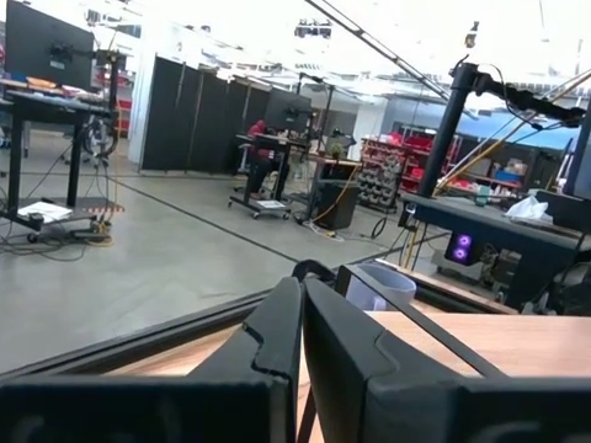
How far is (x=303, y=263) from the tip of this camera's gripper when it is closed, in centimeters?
65.5

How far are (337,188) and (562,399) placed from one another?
222.00 inches

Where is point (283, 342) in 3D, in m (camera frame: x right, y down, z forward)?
(-0.002, 0.021, 0.069)

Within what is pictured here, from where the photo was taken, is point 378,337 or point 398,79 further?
point 398,79

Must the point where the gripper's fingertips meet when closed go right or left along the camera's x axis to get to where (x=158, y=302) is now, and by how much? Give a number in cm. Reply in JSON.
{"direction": "left", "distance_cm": 91.6}

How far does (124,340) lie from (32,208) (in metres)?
3.387

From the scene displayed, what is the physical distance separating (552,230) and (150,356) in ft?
3.565

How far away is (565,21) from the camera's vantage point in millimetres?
4577

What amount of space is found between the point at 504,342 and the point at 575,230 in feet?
3.762

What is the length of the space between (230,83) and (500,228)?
5538 millimetres

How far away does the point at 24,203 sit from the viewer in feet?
10.438

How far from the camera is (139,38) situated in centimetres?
534.0

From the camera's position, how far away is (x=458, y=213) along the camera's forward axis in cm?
120.5

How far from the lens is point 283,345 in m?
0.067

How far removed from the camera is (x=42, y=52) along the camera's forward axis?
276.9 centimetres

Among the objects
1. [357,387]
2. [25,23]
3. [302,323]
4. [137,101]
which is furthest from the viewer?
[137,101]

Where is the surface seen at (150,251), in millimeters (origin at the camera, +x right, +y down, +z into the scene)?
(-1248, 259, 3349)

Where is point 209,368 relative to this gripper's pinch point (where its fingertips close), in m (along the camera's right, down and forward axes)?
(-0.015, 0.002, -0.051)

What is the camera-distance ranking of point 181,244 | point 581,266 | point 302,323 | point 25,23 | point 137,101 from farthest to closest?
point 137,101, point 181,244, point 25,23, point 581,266, point 302,323

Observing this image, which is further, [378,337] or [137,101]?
[137,101]

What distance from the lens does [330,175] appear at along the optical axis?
224.64 inches

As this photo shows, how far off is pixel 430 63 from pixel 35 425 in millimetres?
6141

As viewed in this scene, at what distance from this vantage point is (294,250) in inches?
168.74

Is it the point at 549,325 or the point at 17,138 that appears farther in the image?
the point at 17,138

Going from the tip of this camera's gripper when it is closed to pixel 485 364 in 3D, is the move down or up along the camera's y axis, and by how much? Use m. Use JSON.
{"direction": "down", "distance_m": 0.042}

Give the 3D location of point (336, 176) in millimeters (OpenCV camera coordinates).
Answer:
(573, -637, 5741)

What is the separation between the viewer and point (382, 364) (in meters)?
0.062
